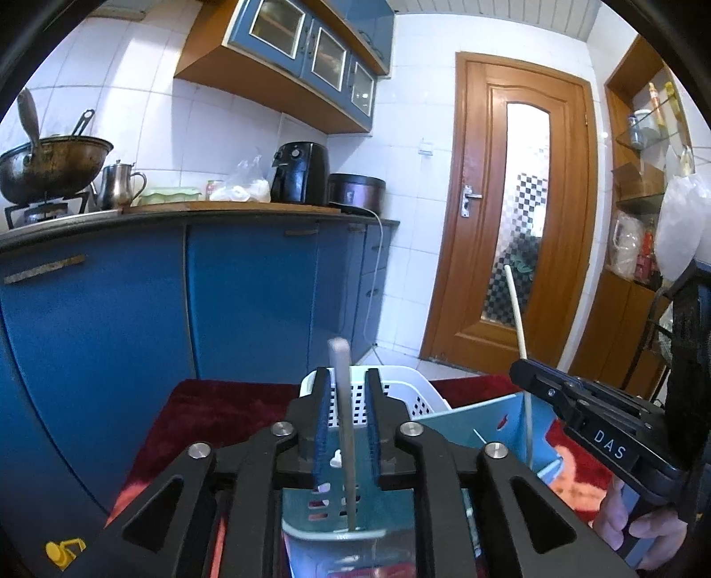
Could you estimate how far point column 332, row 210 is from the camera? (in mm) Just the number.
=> 876
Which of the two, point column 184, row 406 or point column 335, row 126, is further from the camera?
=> point column 335, row 126
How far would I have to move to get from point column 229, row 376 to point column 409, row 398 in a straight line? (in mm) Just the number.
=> 517
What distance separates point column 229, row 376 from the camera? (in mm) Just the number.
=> 631
